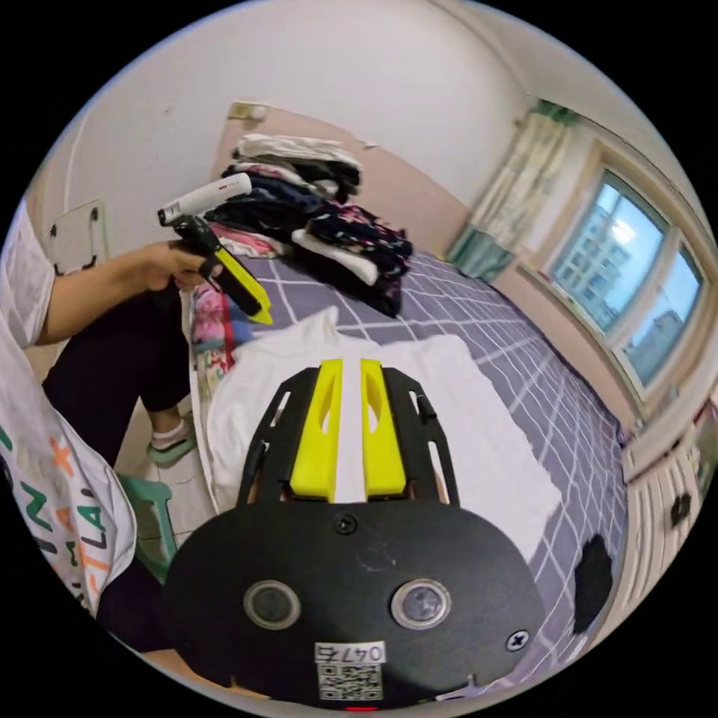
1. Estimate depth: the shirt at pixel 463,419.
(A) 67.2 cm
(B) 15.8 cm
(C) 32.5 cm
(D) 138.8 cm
(A)
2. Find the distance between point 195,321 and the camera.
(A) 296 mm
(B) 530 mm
(B)
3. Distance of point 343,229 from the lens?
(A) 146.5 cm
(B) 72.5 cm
(B)
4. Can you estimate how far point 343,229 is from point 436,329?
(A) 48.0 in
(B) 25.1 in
(B)
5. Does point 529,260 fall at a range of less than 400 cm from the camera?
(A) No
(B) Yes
(B)
